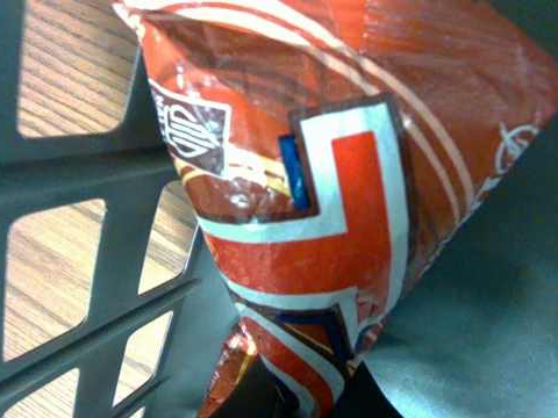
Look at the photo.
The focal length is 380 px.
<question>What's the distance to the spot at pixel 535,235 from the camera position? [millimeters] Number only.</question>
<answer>100</answer>
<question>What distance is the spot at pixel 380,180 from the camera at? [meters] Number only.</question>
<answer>0.058</answer>
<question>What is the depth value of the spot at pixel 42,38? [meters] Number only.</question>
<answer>0.149</answer>
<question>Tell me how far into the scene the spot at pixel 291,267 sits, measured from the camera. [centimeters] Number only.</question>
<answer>6.1</answer>
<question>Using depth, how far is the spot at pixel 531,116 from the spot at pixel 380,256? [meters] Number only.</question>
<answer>0.035</answer>
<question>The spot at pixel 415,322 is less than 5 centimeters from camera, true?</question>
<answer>No.</answer>
